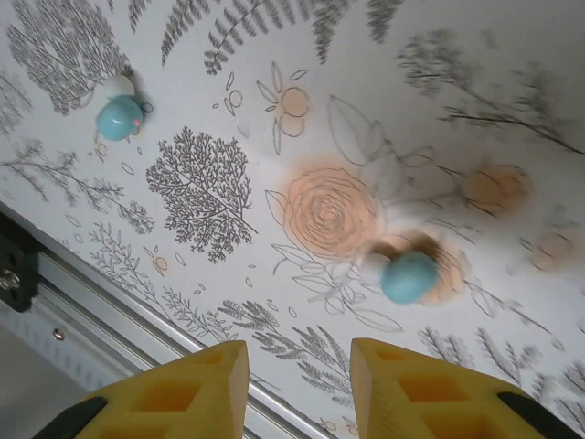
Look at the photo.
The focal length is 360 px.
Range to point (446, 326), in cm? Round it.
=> 14cm.
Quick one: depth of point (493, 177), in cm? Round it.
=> Depth: 11cm.
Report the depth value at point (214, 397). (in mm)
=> Around 63mm.
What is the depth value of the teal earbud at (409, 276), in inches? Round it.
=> Its depth is about 5in.
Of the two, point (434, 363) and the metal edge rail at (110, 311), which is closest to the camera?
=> The nearer one is point (434, 363).
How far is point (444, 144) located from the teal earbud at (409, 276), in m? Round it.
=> It's about 0.05m.
